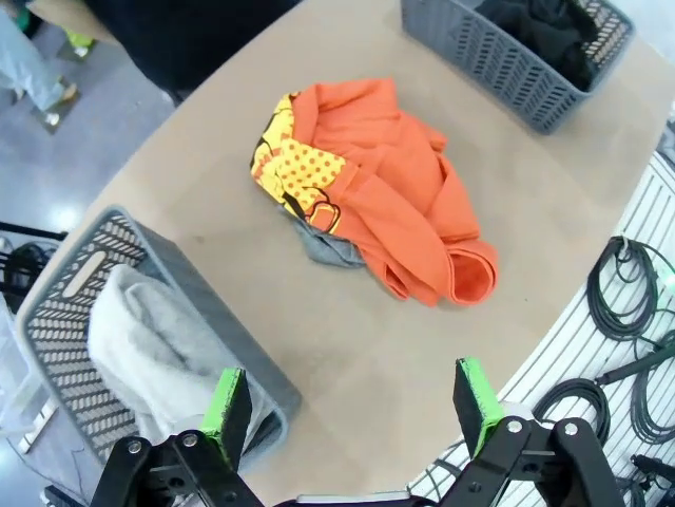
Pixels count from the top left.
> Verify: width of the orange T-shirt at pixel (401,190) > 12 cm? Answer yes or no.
Yes.
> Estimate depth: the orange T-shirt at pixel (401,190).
About 39.6 cm.
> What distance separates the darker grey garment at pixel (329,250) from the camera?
About 44.4 cm.
